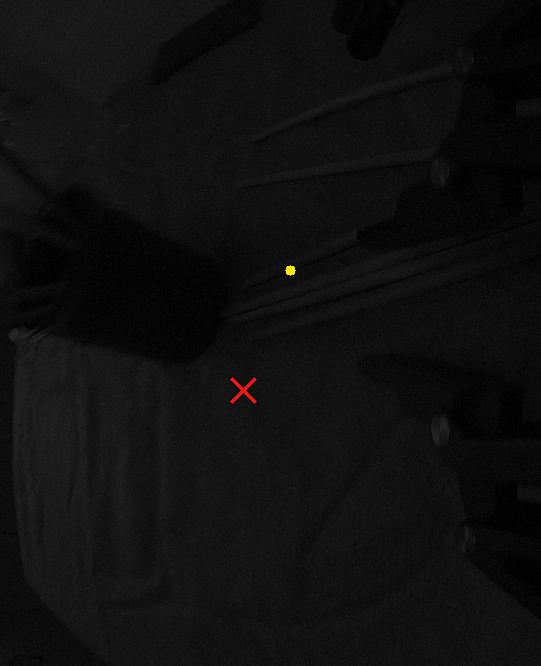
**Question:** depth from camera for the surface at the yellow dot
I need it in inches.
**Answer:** ~7.7 inches

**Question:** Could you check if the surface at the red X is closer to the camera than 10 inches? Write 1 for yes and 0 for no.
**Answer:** 1

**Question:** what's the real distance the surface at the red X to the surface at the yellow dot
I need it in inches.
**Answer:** ~2.7 inches

